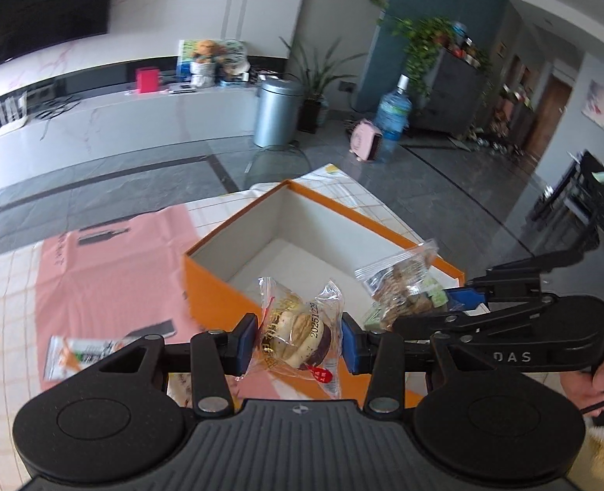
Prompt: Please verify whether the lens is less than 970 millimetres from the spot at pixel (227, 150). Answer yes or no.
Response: No

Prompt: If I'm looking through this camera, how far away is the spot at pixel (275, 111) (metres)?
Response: 1.513 metres

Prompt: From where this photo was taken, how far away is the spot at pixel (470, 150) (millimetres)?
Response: 2954 millimetres

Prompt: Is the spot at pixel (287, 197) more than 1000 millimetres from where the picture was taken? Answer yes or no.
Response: No

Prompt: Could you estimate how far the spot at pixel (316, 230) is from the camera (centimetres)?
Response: 44.6 centimetres

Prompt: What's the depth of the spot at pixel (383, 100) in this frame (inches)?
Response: 85.7 inches

